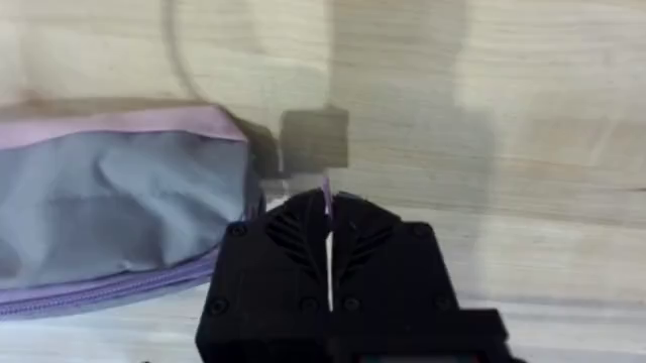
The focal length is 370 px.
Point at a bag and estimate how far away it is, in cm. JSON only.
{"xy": [128, 186], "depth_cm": 19.4}
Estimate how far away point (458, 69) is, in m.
0.201
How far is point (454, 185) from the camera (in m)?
0.242
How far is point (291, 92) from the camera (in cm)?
20.7
